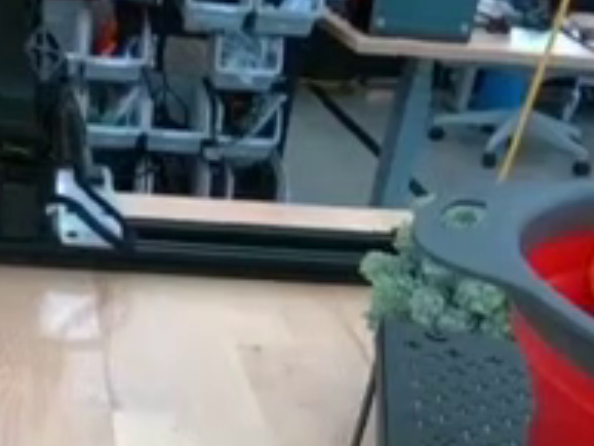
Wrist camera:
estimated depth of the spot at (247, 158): 2.56m
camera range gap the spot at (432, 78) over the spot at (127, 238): 2.06m
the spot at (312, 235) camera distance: 0.88m
